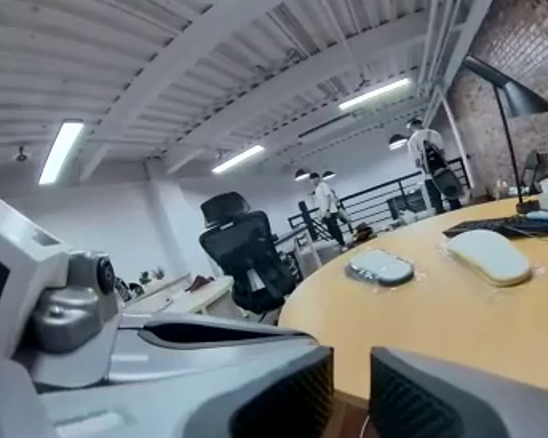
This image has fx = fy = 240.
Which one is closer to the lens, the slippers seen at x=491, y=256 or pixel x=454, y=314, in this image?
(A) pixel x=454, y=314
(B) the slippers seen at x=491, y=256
(A) pixel x=454, y=314
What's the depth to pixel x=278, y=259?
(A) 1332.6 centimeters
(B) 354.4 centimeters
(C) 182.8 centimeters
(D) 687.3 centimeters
(C) 182.8 centimeters
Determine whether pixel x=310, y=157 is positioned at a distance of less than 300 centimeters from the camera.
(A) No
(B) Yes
(A) No
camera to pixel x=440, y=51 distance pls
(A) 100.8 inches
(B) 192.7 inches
(A) 100.8 inches
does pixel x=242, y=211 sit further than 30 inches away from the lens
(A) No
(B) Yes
(B) Yes
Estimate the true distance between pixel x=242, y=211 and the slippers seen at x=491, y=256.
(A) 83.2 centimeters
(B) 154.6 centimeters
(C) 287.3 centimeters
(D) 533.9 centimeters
(B) 154.6 centimeters
